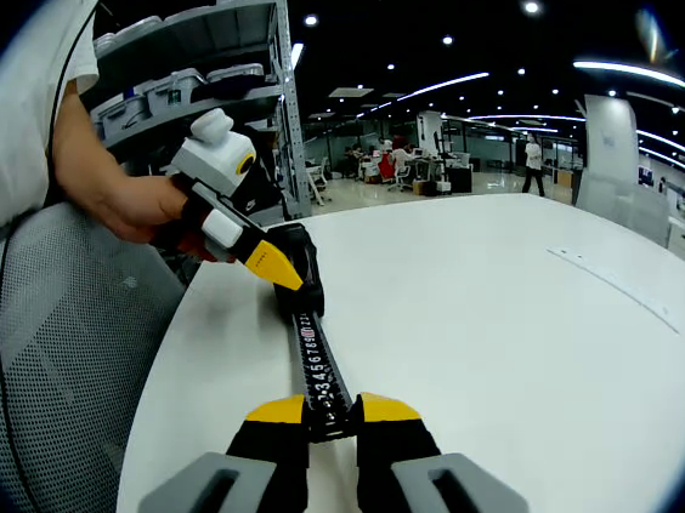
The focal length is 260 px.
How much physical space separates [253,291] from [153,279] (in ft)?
0.483

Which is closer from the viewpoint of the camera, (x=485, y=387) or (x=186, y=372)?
(x=485, y=387)

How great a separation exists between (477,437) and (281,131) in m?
1.658

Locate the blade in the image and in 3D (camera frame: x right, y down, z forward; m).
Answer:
[317, 368], at (-0.014, 0.064, 0.136)

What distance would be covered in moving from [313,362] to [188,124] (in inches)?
49.58

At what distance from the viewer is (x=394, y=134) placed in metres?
5.663

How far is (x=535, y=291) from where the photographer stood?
0.240 m

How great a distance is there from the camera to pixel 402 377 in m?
0.167

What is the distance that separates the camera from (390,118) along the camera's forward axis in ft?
18.583

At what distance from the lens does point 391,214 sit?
60.2 centimetres

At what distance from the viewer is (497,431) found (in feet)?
0.359

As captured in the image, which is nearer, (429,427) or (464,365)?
(429,427)

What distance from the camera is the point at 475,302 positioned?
24.1cm

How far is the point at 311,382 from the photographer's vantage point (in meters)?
0.125

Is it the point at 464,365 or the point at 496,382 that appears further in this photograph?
the point at 464,365

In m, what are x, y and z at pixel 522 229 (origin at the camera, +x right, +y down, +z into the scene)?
(0.378, -0.063, 0.440)

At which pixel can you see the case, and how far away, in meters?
(311,292), 0.230 meters

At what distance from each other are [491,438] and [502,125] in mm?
7257

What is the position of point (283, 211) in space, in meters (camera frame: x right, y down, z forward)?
(-0.259, -0.201, 1.102)
